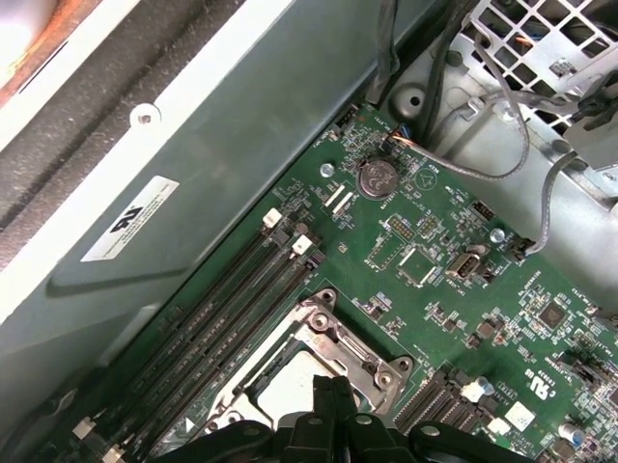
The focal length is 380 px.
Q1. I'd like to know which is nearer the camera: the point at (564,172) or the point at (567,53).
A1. The point at (567,53) is closest.

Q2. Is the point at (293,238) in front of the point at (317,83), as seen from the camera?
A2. No

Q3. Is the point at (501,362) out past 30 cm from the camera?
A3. No

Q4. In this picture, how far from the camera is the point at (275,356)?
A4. Maybe 20.5 cm.

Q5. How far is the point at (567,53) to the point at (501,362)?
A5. ~15.8 cm

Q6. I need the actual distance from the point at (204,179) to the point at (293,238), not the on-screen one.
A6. My estimate is 8.6 cm.

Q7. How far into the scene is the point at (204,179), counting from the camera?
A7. Its depth is about 12.7 cm.

